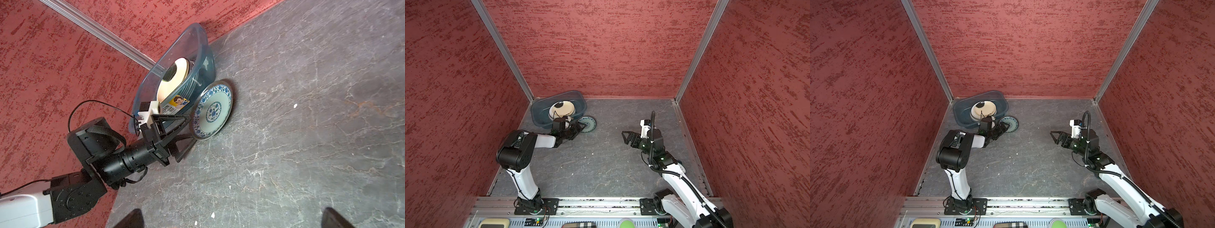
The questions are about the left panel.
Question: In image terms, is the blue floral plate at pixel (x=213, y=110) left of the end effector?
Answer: yes

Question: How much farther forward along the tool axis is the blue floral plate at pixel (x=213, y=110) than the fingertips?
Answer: 353 millimeters

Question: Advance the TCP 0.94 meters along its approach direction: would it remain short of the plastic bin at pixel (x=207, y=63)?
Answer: no

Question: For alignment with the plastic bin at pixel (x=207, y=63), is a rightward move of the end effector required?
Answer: no

